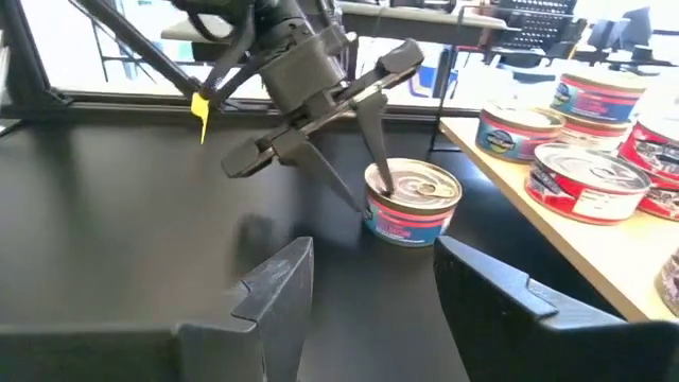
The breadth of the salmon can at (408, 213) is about 72 millimeters.
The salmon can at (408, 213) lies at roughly 270 millimeters from the camera.
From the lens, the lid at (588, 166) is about 290 millimeters away.
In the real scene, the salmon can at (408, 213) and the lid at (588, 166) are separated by 162 millimeters, point to point.
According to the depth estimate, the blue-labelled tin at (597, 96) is 345 millimeters from the camera.
